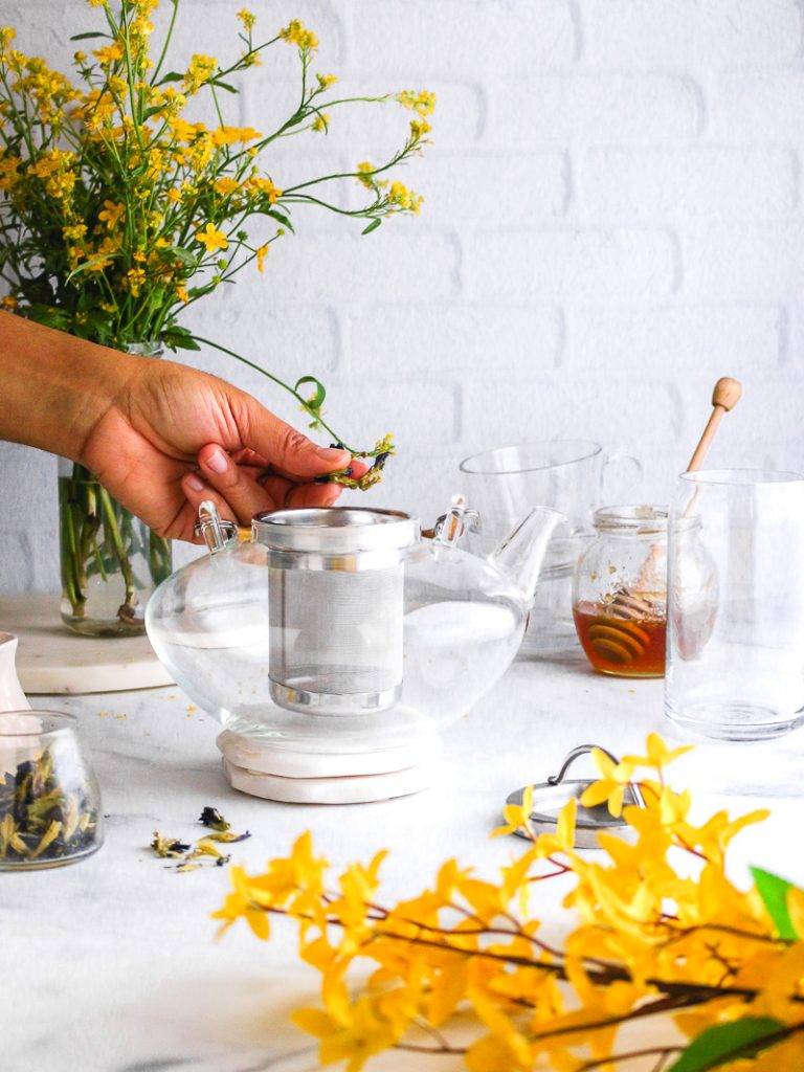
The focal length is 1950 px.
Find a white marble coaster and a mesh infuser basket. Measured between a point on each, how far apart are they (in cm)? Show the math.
White marble coaster: at (325, 756), depth ≈ 86.2 cm
Mesh infuser basket: at (337, 606), depth ≈ 85.8 cm
Difference in the image plane ≈ 6.7 cm
Depth difference = 86.2 - 85.8 = 0.4 cm
Straight-line distance = √(difference in the image plane² + depth difference²) = √(6.7² + 0.4²) = 6.7 cm
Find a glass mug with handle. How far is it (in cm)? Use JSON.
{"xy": [559, 491], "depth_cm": 113.6}
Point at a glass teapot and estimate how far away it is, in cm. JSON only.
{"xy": [342, 641], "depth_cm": 86.1}
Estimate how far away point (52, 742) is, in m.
0.79
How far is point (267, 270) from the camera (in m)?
1.26
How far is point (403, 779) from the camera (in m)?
0.87
